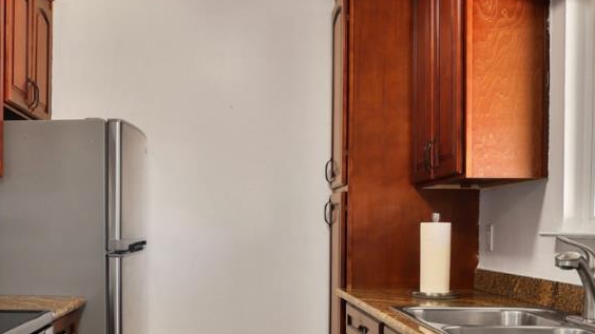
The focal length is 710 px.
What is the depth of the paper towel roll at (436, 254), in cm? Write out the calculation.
Edge pixels: (435, 212), (434, 297)
True span: about 34.3 cm
Span in the image = sqrt((435 - 434)^2 + (297 - 212)^2) = 85 px
Depth = focal length * true span / span in the image = 710 * 34.3 / 85 = 286.5 cm
